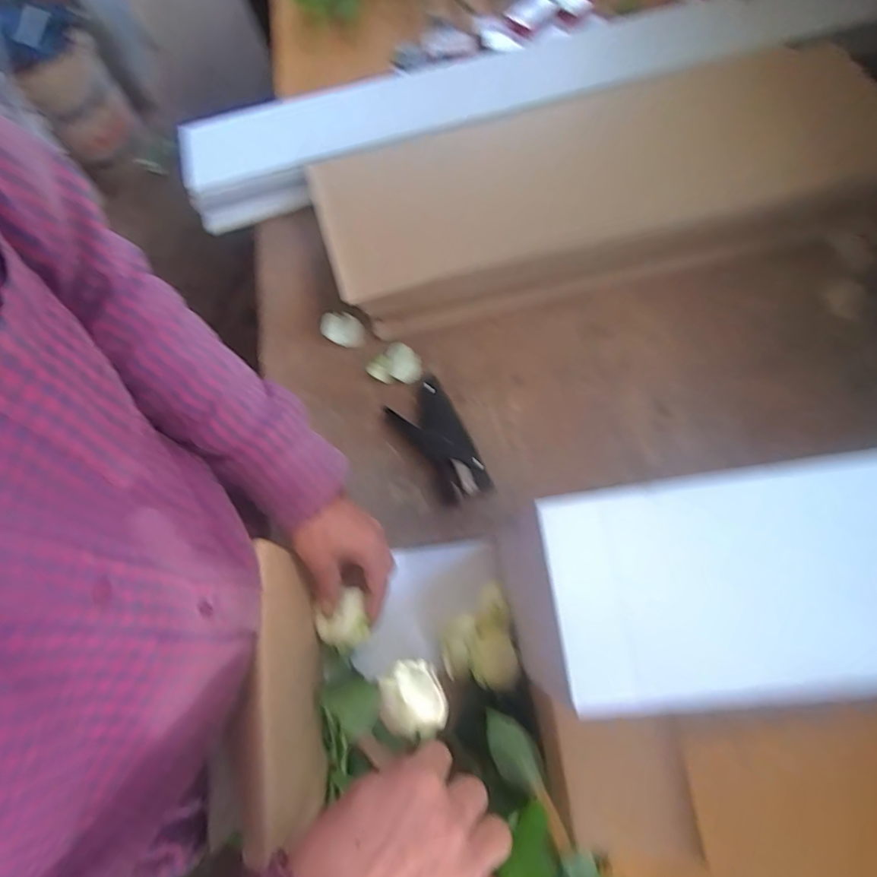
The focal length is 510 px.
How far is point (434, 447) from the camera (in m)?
0.586
